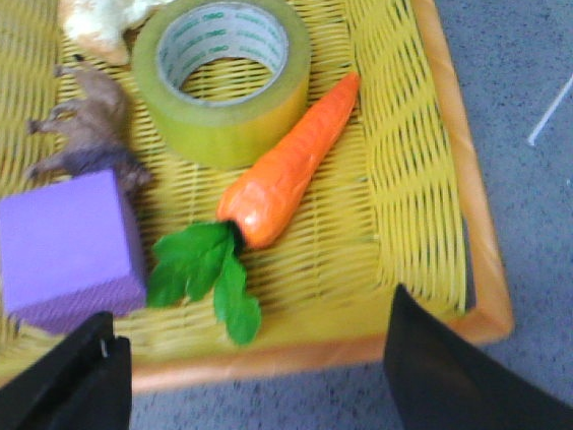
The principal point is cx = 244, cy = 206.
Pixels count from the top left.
Input: Can you work out the 3D position of the tape relative to the camera? Please use x right, y up, z backward and give the numbers in m.
Output: (-0.020, 0.125, -0.341)
Input: Where would the orange carrot-like toy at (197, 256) be in the camera's coordinate system (x right, y up, z backward)? Give x, y, z in m.
Output: (-0.027, -0.028, -0.281)
